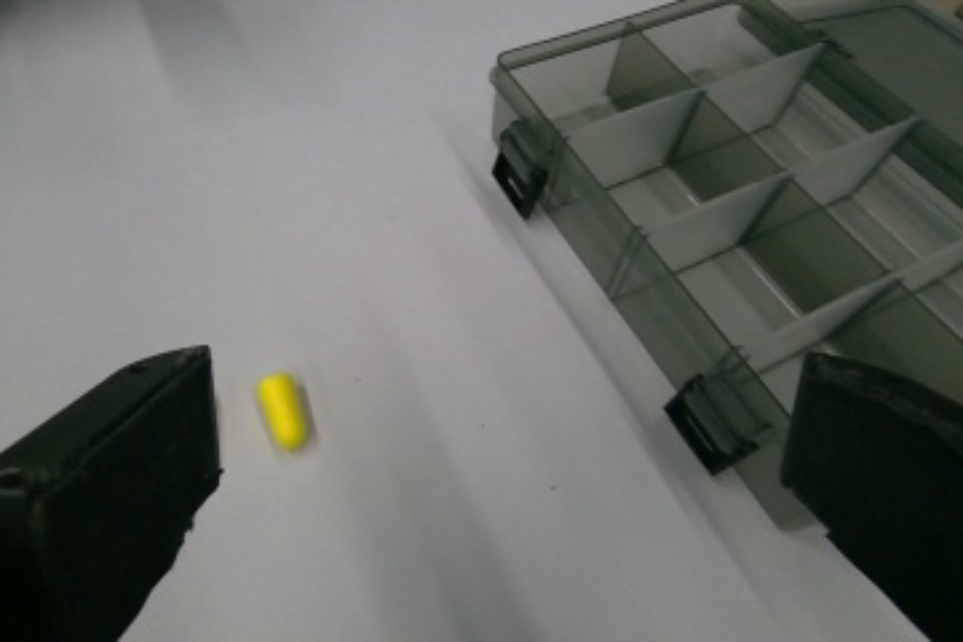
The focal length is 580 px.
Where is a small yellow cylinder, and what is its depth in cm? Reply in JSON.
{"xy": [276, 394], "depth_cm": 19.1}
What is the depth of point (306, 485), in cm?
18.8
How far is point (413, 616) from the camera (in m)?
0.169
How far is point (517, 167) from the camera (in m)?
0.223
